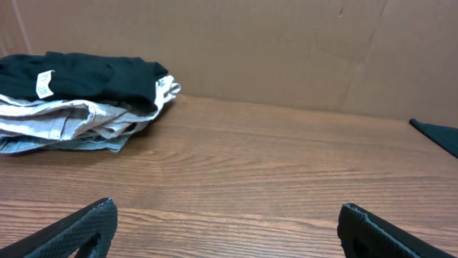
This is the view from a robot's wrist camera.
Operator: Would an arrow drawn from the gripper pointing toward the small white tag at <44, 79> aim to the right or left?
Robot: left
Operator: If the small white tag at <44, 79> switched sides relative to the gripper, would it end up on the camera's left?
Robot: no
